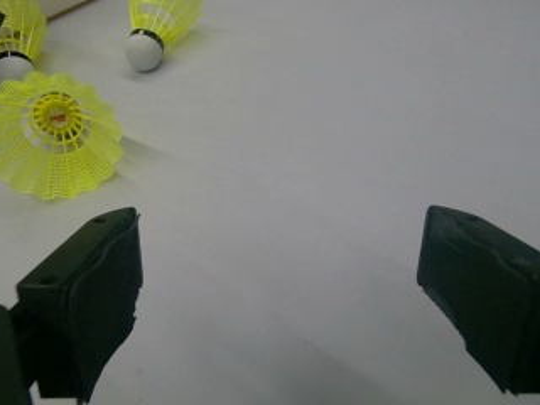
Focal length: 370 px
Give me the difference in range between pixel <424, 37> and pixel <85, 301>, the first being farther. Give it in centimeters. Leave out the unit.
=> 22.1
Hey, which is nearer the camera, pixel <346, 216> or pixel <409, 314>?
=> pixel <409, 314>
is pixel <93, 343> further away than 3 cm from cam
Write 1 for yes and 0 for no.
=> 1
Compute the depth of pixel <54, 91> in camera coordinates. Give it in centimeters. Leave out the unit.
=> 18.5
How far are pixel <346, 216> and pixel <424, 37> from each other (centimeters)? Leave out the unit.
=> 19.3
